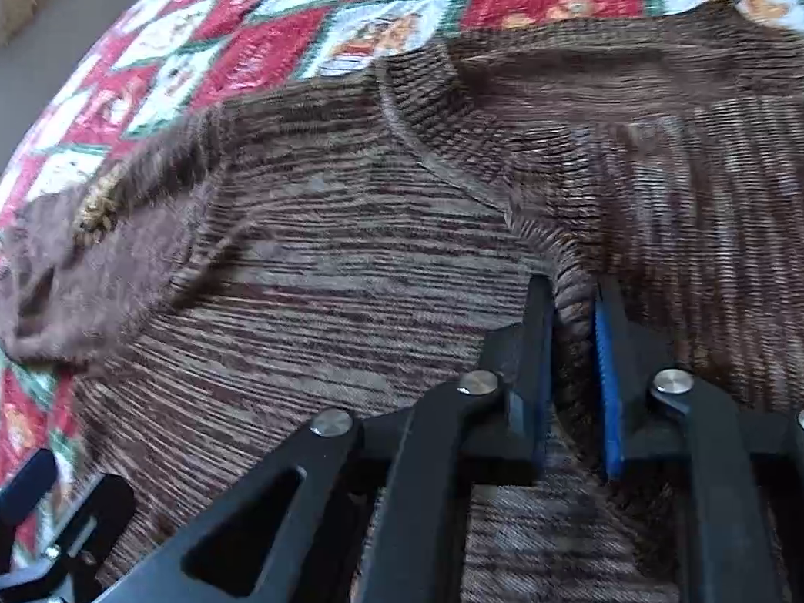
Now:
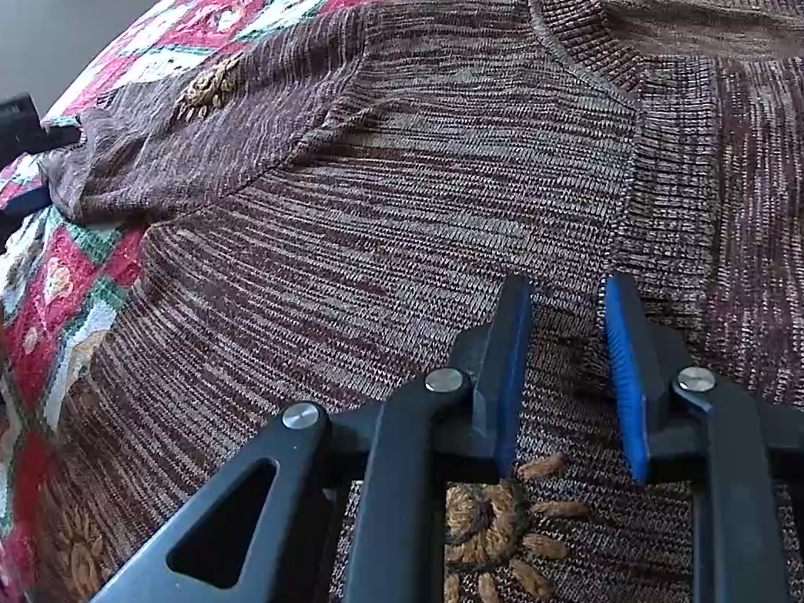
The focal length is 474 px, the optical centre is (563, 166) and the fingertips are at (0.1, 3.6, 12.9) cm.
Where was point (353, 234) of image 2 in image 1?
[233, 390]
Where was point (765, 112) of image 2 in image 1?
[654, 200]
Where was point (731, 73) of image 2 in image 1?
[615, 145]
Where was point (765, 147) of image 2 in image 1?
[655, 253]
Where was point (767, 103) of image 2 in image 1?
[658, 185]
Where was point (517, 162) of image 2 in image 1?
[372, 296]
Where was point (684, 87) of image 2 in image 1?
[559, 172]
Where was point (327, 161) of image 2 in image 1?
[202, 301]
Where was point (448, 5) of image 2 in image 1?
[295, 97]
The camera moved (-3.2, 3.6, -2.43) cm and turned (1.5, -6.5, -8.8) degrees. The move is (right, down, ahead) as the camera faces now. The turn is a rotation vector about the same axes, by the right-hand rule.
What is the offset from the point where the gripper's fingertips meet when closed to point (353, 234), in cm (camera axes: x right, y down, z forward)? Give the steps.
Match in image 1: (233, 390)
Lens distortion: too large to triangulate
Estimated depth: about 14.4 cm
Right of the camera: about -6.9 cm
Down from the camera: about 2.2 cm
Offset = (right, down, depth) - fingertips = (-6.9, 2.2, 14.4) - (0.1, 3.6, 12.9) = (-7.0, -1.4, 1.5) cm
Between the fingers? no
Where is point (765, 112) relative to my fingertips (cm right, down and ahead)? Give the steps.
Match in image 1: (654, 200)
Lens distortion: small
Without the rotation = (654, 200) rotated by (-1.5, 6.5, 8.8) degrees = (704, 232)
Disparity in y = 232 - 112 = 120 px
Pixels from centre = 232 - 166 = 66 px
Depth = (focal length * move down - pixels from centre * move ahead) / disparity = (474 * 3.6 - 66 * (-2.43)) / 120 = (1706.4 - (-160.38)) / 120 = 1866.78 / 120 = 15.6 cm
Right of the camera: about 7.1 cm
Down from the camera: about -1.9 cm
Offset = (right, down, depth) - fingertips = (7.1, -1.9, 15.6) - (0.1, 3.6, 12.9) = (7.0, -5.5, 2.7) cm
Between the fingers? no
